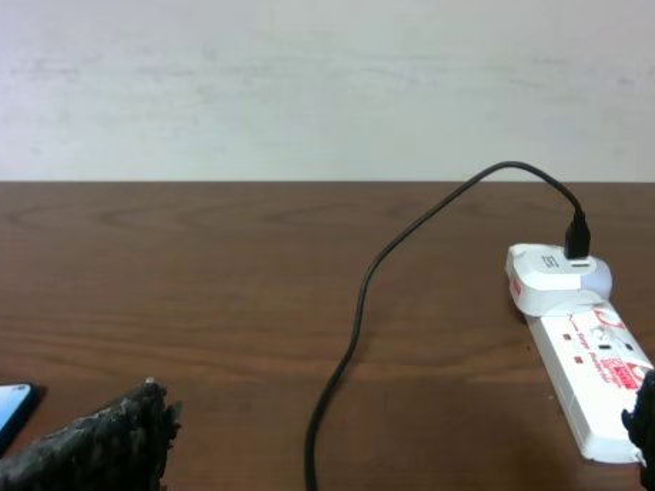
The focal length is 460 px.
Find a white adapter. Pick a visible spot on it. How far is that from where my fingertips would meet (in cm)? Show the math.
Where the fingertips would meet: pixel (388, 425), depth ≈ 9.5 cm
White adapter: pixel (595, 358), depth ≈ 30.1 cm
Forward = object depth - fingertip depth = 30.1 - 9.5 = 20.6 cm
Right of the fingertips ≈ 13.5 cm
Down from the fingertips ≈ 3.3 cm
Total distance = √(forward² + right² + down²) = √(20.6² + 13.5² + 3.3²) = 24.8 cm
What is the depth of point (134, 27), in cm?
51.9
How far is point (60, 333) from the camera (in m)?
0.359
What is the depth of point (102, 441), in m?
0.074
